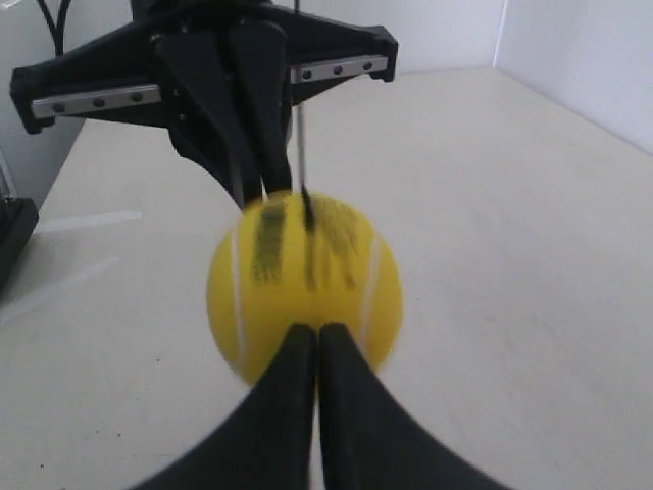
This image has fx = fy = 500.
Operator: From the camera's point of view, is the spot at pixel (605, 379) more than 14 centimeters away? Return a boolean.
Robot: true
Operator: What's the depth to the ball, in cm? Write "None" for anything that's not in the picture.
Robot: 11.8 centimeters
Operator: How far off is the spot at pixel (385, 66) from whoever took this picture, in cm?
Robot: 24.1 centimeters
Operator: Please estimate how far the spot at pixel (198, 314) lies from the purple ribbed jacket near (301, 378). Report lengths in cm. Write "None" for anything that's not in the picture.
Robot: None
